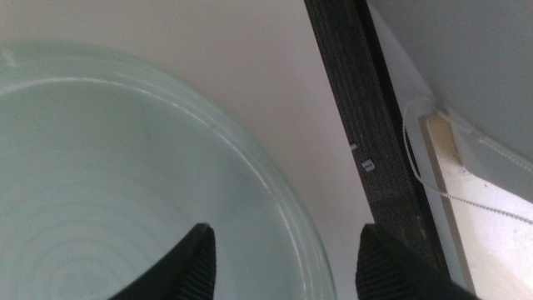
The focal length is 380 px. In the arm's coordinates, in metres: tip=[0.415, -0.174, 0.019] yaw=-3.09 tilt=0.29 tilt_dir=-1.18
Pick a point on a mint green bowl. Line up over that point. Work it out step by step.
Mint green bowl: at (99, 183)
Going straight down, the gripper lands at: (286, 238)
Gap right in the image ≈ -0.072 m
Gap up in the image ≈ 0.018 m
Image right, in the arm's axes = (cos(yaw), sin(yaw)) = (cos(-3.09), sin(-3.09)) = (-0.999, -0.052)
Image up, in the arm's axes = (-sin(yaw), cos(yaw)) = (0.052, -0.999)
Move = gap right · image right + gap up · image up = -0.072 · (-0.999, -0.052) + 0.018 · (0.052, -0.999) = (0.073, -0.014) m
New position = tip + move = (0.415, -0.174) + (0.073, -0.014) = (0.488, -0.188) m
Length of the move = √(0.073² + (-0.014)²) = 0.074 m
Already lined up (within 0.02 m)? 0.074 ≥ 0.02, so no
